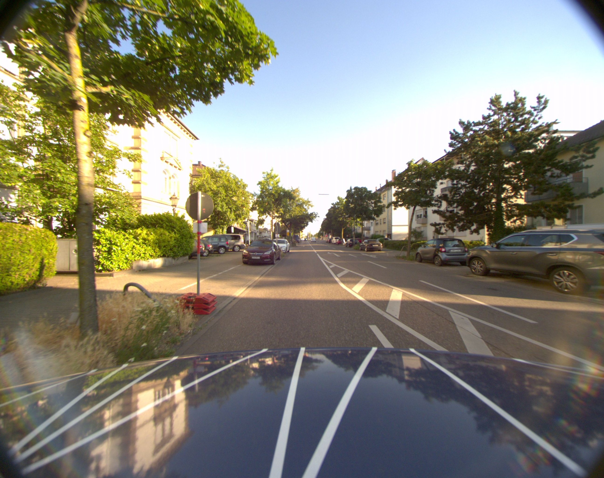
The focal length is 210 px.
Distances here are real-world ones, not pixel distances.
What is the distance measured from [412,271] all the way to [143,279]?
38.3 ft

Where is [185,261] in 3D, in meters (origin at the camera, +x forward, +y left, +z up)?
(12.34, 6.88, -1.20)

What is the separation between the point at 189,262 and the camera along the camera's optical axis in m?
13.1

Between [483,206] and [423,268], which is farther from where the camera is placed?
[483,206]

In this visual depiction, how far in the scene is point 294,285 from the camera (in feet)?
24.3

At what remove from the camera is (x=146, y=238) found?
9.71m

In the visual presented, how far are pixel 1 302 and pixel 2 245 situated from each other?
1389 millimetres

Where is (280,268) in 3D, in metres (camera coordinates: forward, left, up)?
(11.73, 1.27, -1.49)

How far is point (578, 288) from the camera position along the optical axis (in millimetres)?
5589

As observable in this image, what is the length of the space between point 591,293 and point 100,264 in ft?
52.2

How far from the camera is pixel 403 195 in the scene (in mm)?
16648

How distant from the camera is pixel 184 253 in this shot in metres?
11.8

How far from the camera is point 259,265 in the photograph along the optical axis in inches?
498

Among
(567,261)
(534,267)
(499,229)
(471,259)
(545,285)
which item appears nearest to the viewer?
(567,261)

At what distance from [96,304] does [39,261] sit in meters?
1.86

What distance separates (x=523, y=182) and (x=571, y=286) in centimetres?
1025

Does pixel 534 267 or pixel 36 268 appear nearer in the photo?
pixel 36 268

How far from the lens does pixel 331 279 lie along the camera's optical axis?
26.9 feet

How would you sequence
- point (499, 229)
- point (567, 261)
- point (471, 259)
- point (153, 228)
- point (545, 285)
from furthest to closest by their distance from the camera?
point (499, 229) → point (153, 228) → point (471, 259) → point (545, 285) → point (567, 261)

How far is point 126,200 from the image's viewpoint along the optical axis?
341 inches

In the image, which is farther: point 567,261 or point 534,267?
point 534,267

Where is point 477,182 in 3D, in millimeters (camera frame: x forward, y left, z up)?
(15970, -13145, 4453)

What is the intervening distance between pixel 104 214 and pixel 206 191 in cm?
1692
